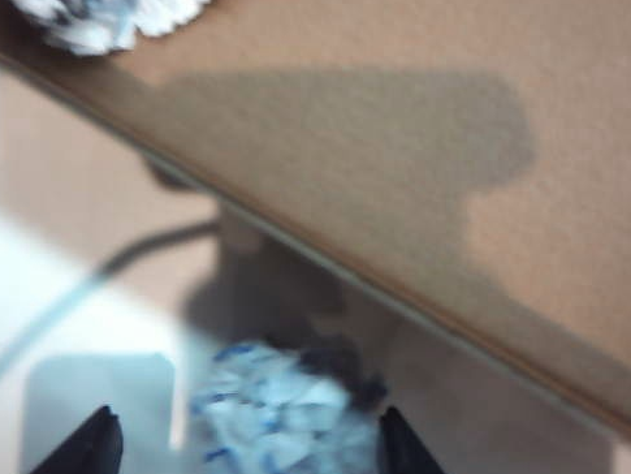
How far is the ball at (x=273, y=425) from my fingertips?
7 millimetres
